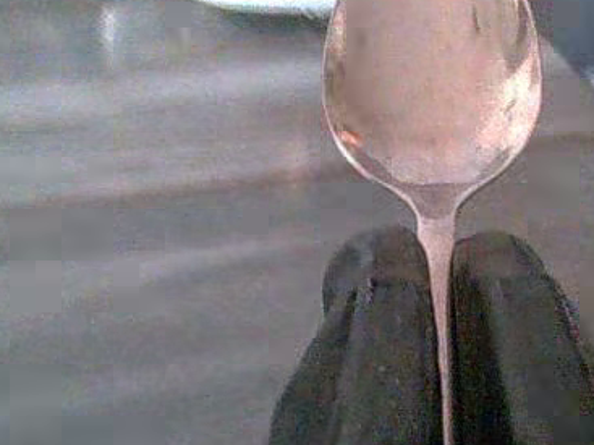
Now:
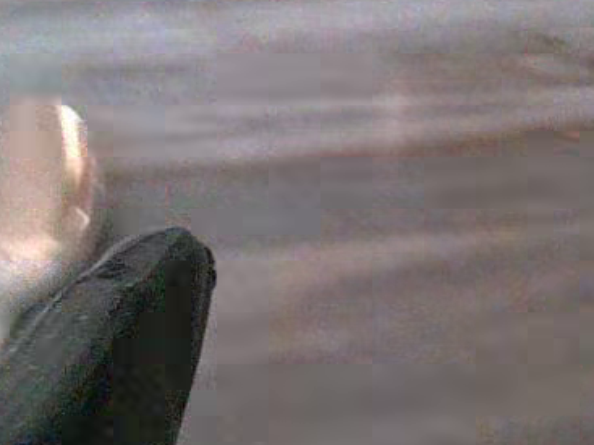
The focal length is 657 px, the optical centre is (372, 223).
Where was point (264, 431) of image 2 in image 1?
[113, 369]
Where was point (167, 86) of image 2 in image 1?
[69, 139]
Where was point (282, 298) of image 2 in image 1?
[139, 285]
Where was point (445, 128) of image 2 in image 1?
[286, 165]
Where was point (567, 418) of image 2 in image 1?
hidden
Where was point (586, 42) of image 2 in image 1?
hidden
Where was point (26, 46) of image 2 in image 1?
out of view
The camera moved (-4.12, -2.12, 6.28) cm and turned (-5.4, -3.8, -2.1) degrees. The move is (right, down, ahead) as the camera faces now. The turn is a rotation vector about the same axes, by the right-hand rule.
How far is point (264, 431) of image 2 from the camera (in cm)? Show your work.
Match in image 1: (113, 369)
Lens distortion: small
With the camera's turn undone = (113, 369) rotated by (5.4, 3.8, 2.1) degrees = (162, 294)
Disparity in y = 294 - 431 = -137 px
Pixels from centre = 294 - 223 = 71 px
Depth = (focal length · move down - pixels from centre · move ahead) / disparity = (657 · (-2.12) - 71 · 6.28) / (-137) = (-1392.84 - 445.88) / (-137) = -1838.72 / (-137) = 13.4 cm
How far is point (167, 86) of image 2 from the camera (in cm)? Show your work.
Match in image 1: (69, 139)
Lens distortion: small
With the camera's turn undone = (69, 139) rotated by (5.4, 3.8, 2.1) degrees = (120, 68)
Disparity in x = 120 - 167 = -47 px
Pixels from centre = 120 - 372 = -252 px
Depth = (focal length · move right - pixels from centre · move ahead) / disparity = (657 · (-4.12) - (-252) · 6.28) / (-47) = (-2706.84 - (-1582.56)) / (-47) = -1124.28 / (-47) = 23.9 cm
